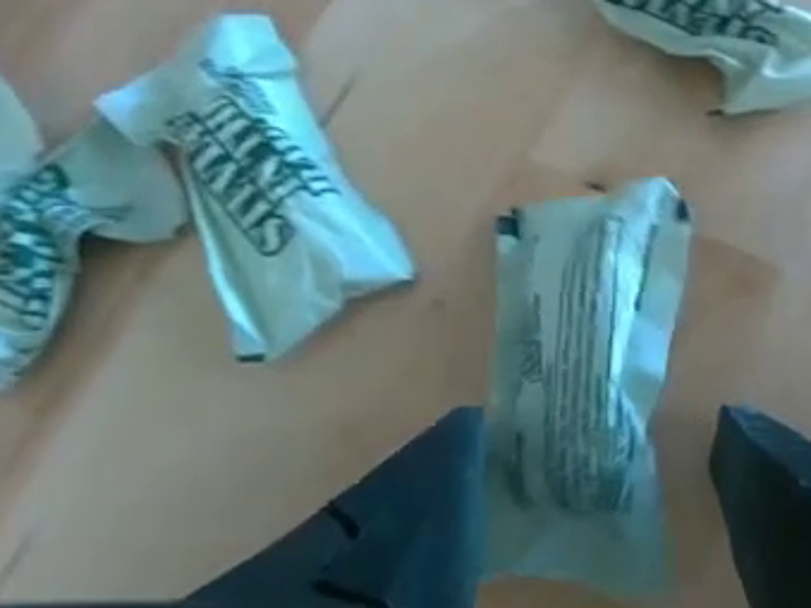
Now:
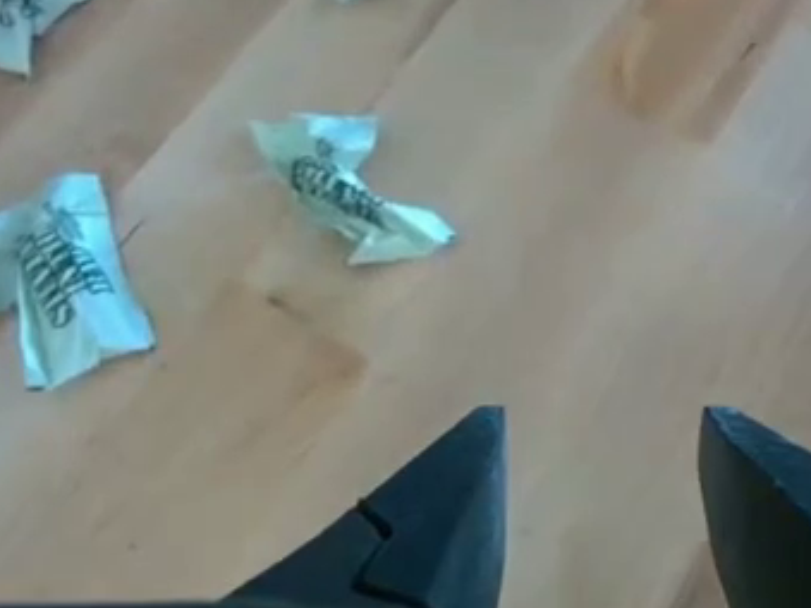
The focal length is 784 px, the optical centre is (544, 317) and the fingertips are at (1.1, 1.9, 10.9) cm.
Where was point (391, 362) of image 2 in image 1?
out of view
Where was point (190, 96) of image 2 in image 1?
out of view
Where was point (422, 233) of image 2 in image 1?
out of view
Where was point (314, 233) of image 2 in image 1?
[644, 73]
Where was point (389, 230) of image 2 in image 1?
[795, 51]
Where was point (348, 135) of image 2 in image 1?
out of view
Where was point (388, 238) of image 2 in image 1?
[797, 64]
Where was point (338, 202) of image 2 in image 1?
[692, 15]
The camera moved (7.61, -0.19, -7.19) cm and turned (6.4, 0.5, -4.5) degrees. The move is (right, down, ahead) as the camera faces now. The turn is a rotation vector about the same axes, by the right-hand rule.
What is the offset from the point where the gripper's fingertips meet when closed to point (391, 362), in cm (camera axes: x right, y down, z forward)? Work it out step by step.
In image 1: out of view, so can't triangulate
Depth by eye ≈ 18.7 cm
Right of the camera = (x - centre x) × depth / focal length = (391 - 544) × 18.7 / 784 = -3.6 cm
Down from the camera = (y - centre y) × depth / focal length = (362 - 317) × 18.7 / 784 = 1.1 cm
From the fingertips = (right, down, depth) - fingertips = (-3.6, 1.1, 18.7) - (1.1, 1.9, 10.9) = (-4.7, -0.8, 7.8) cm
Between the fingers? no
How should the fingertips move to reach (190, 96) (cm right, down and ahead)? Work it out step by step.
In image 1: out of view, so can't triangulate
Depth by eye ≈ 22.0 cm
Right of the camera = (x - centre x) × depth / focal length = (190 - 544) × 22.0 / 784 = -9.9 cm
Down from the camera = (y - centre y) × depth / focal length = (96 - 317) × 22.0 / 784 = -6.2 cm
From the fingertips = (right, down, depth) - fingertips = (-9.9, -6.2, 22.0) - (1.1, 1.9, 10.9) = (-11.0, -8.1, 11.1) cm
Between the fingers? no
